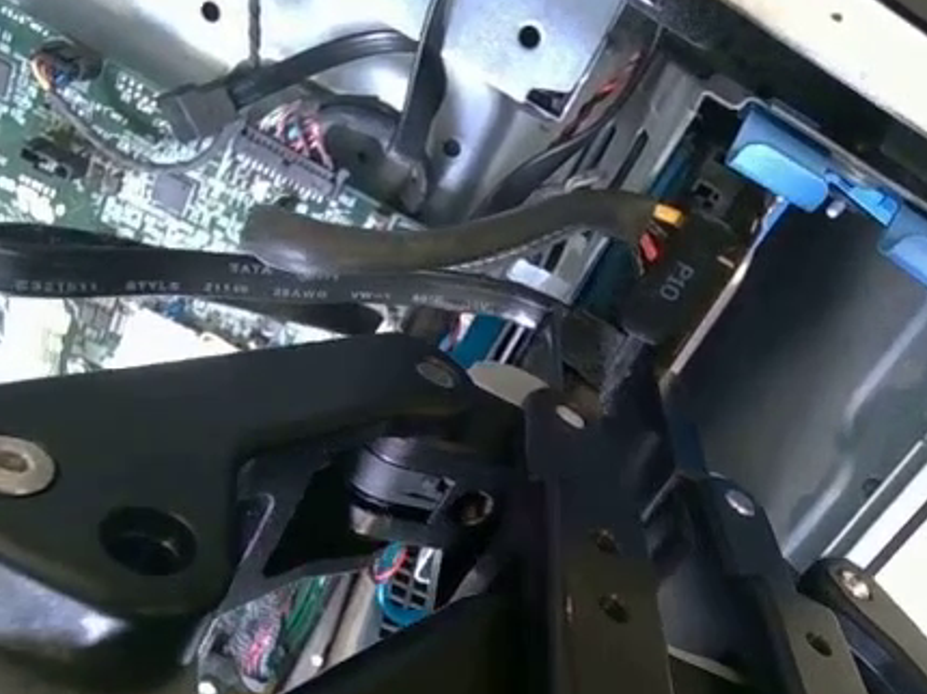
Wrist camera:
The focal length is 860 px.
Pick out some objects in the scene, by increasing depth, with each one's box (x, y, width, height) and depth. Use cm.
- blue plastic latch: [727, 108, 103, 103], 13.2 cm
- black sleeved cable: [241, 190, 414, 86], 13.6 cm
- blue plastic latch: [830, 172, 71, 54], 14.7 cm
- black sleeved cable: [224, 28, 222, 82], 24.0 cm
- black sleeved cable: [317, 95, 82, 49], 25.7 cm
- black sleeved cable: [45, 88, 194, 87], 26.5 cm

